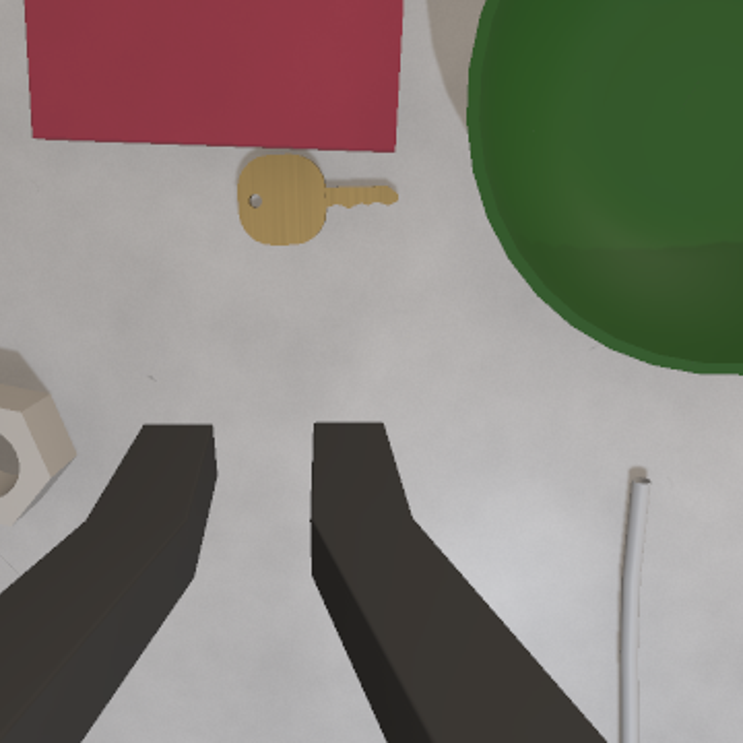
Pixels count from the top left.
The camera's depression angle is 76°.
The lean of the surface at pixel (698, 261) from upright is 56°.
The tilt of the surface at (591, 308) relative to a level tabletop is 67°.
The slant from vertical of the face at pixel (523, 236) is 24°.
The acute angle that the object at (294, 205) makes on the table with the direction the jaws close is 1°.
